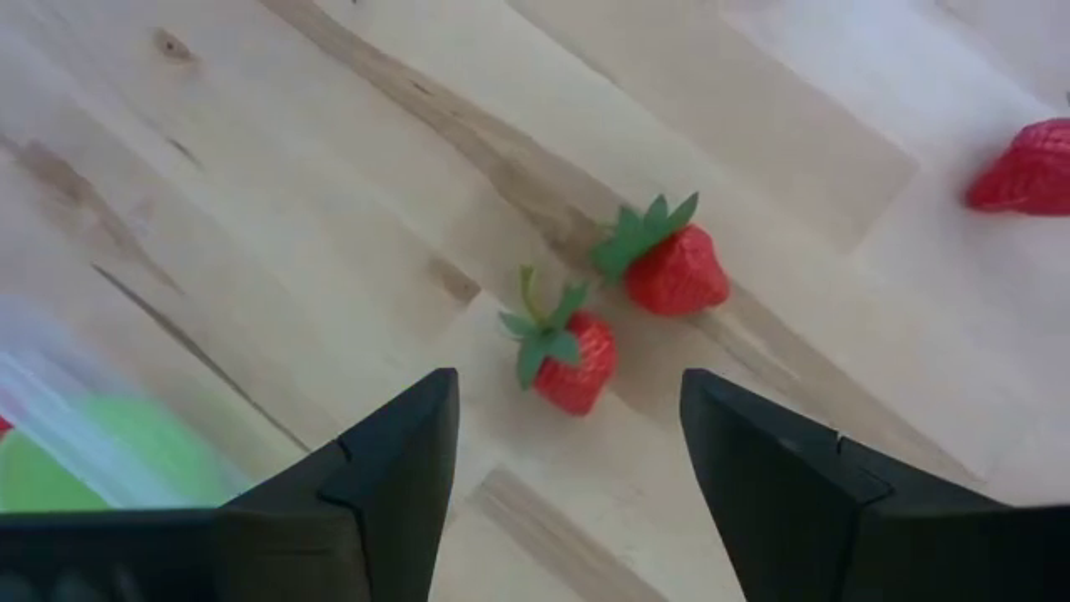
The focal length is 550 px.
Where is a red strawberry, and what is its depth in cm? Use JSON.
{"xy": [659, 253], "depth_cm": 17.0}
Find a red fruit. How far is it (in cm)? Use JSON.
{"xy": [1024, 184], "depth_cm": 17.3}
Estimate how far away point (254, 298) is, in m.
0.20
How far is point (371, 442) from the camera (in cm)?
7.2
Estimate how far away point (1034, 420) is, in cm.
18.4
